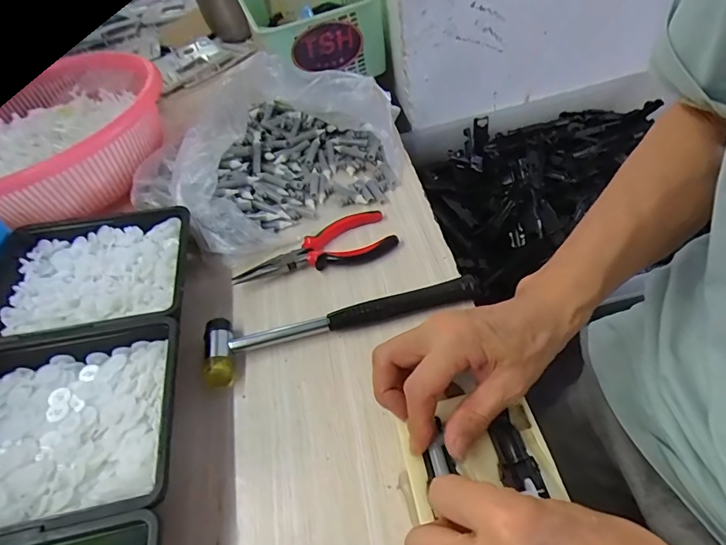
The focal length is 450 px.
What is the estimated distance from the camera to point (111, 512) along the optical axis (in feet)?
0.868

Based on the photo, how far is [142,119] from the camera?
0.576m

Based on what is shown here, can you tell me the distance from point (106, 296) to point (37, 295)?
5.6cm

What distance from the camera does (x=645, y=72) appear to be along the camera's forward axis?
26.06 inches

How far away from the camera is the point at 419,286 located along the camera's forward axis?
1.291ft

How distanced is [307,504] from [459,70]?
1.921 feet

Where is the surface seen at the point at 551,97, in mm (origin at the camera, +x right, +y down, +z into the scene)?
(285, -265, 677)

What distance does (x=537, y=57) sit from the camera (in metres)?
0.636

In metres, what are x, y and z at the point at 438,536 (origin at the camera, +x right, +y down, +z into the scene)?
(0.036, 0.125, 0.213)

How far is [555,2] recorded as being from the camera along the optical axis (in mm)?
588

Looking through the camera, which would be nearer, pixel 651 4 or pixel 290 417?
pixel 290 417

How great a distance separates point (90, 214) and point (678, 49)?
0.597m

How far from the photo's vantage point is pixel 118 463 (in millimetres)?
308

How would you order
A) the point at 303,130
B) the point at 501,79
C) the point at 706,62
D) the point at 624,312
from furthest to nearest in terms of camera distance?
the point at 501,79, the point at 303,130, the point at 624,312, the point at 706,62

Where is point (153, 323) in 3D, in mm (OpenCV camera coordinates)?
(-166, 41, 355)

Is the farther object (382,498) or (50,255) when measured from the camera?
(50,255)

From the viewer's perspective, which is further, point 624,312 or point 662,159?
point 624,312

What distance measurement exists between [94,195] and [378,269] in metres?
0.352

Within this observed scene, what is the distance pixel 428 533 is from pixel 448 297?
20.3cm

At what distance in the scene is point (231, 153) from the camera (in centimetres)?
52.2

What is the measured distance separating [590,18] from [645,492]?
58.5 centimetres

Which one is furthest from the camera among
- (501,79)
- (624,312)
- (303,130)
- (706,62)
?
(501,79)

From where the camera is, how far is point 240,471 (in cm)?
32.2
